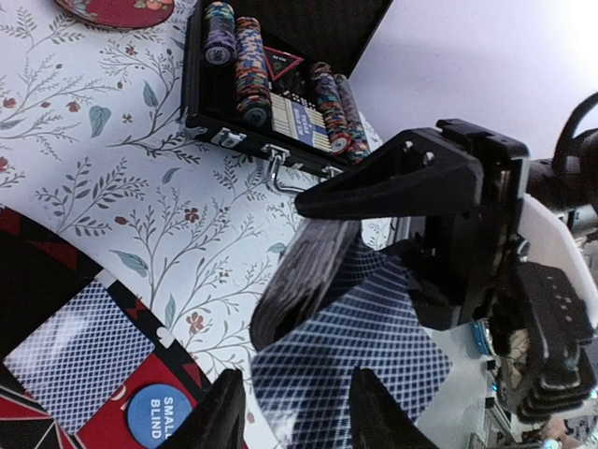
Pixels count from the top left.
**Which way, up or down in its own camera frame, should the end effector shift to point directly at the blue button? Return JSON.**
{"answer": "down"}

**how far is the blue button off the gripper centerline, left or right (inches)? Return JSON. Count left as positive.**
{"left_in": 3.6}

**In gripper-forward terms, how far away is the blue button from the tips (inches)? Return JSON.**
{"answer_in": 1.6}

